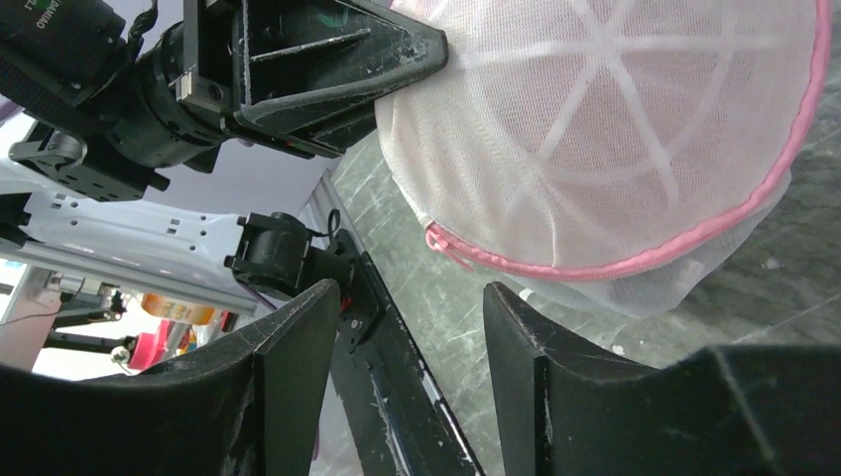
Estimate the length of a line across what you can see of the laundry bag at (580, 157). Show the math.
True size ≈ 14.5 cm
Edge pixels: (385, 157), (794, 157)
Apparent size = 794 - 385 = 409 px
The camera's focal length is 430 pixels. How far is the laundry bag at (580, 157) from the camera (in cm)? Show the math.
Depth = focal length · true size / apparent size = 430 · 14.5 / 409 = 15.2 cm
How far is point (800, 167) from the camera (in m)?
0.227
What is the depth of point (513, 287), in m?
0.353
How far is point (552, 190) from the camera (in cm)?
14.8
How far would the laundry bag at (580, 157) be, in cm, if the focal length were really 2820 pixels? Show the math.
Depth = focal length · true size / apparent size = 2820 · 14.5 / 409 = 100.0 cm
